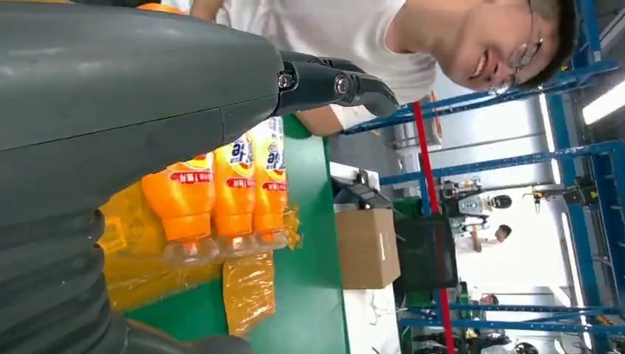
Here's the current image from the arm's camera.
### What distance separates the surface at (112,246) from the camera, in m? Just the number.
0.338

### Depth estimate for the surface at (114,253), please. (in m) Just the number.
0.341

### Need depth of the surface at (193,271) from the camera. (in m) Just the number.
0.435

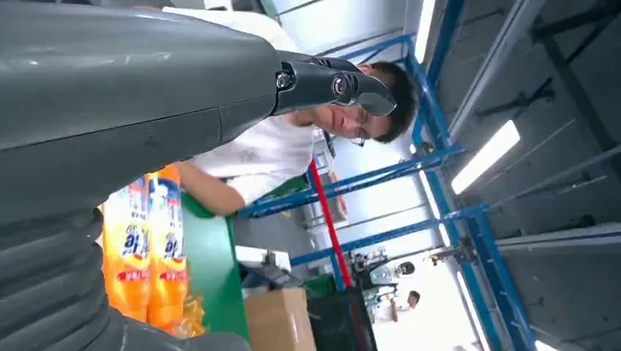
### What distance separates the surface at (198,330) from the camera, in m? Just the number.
0.632

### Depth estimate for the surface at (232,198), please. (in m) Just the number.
0.856

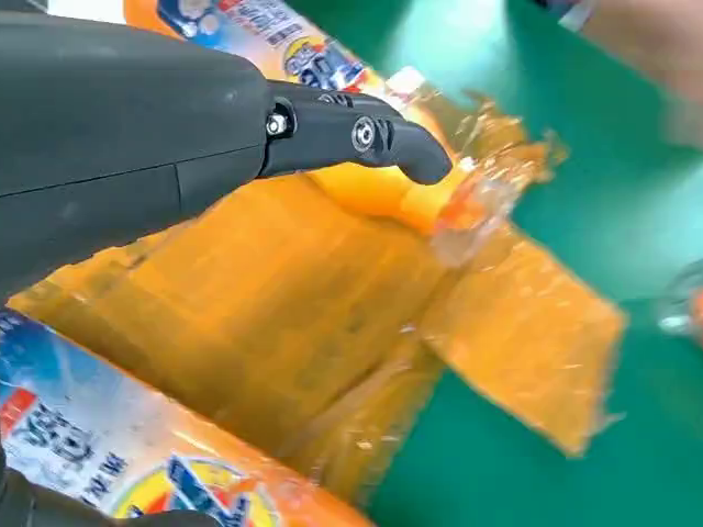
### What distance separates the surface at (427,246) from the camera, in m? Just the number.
0.333

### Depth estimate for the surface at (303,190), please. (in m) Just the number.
0.333

